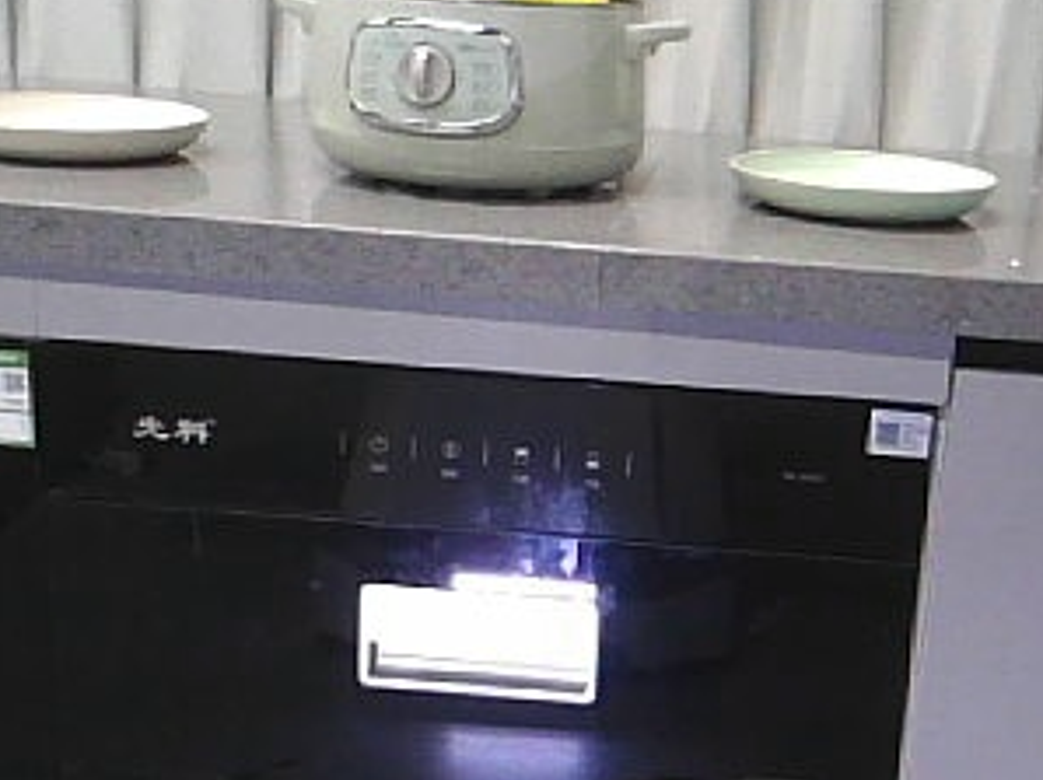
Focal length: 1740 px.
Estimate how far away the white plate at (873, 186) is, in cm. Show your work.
Actual size ≈ 18.3 cm
Opposite edges: (735, 177), (990, 194)
Size in pixels = √((990 - 735)² + (194 - 177)²) = 256 px
Distance from the camera = focal length · actual size / size in pixels = 1740 · 18.3 / 256 = 124.4 cm
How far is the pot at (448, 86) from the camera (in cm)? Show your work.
Actual size ≈ 24.1 cm
Opposite edges: (304, 77), (643, 99)
Size in pixels = √((643 - 304)² + (99 - 77)²) = 340 px
Distance from the camera = focal length · actual size / size in pixels = 1740 · 24.1 / 340 = 123.3 cm
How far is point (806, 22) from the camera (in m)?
1.690
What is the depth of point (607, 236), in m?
1.126
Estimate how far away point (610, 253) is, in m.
1.090
